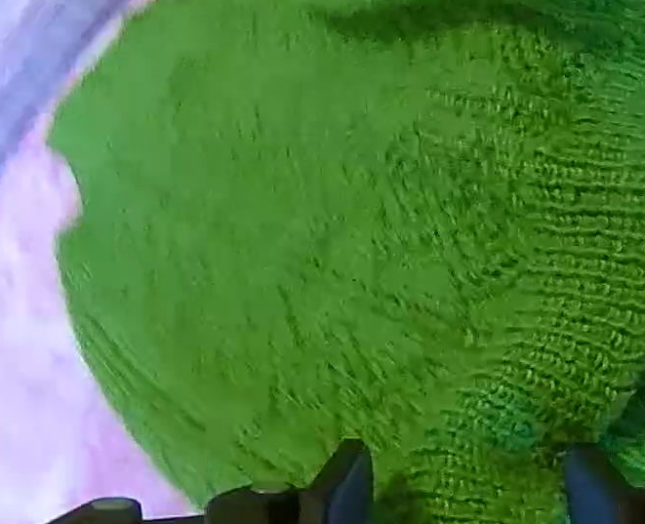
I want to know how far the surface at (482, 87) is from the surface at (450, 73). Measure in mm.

16 mm

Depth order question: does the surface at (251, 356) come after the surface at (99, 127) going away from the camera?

No

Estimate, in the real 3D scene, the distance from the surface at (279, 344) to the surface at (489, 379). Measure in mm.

67 mm

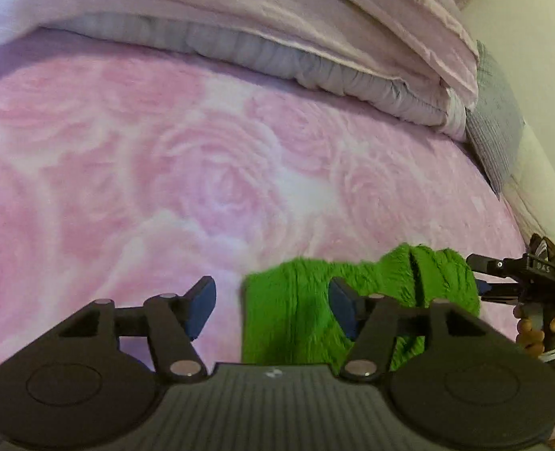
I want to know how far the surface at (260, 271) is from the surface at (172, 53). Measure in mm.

188 mm

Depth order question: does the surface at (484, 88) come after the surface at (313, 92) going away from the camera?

Yes

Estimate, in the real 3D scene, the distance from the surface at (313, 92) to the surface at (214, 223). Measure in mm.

220 mm

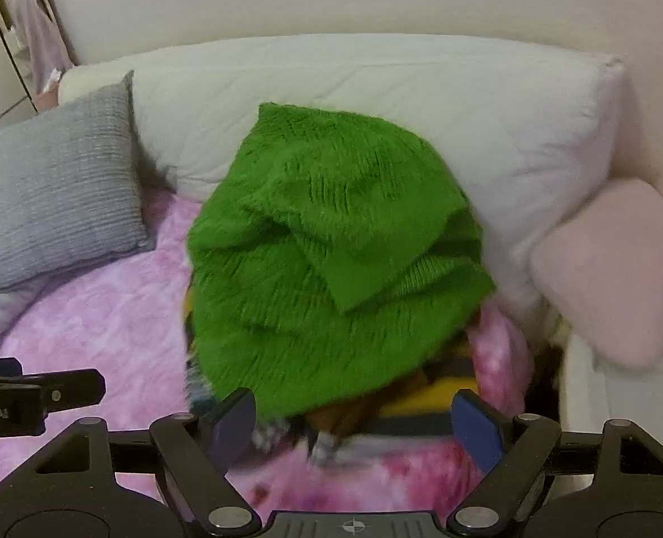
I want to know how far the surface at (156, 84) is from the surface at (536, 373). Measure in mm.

874 mm

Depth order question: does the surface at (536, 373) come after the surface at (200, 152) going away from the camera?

No

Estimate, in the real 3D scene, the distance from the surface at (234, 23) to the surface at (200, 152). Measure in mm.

275 mm

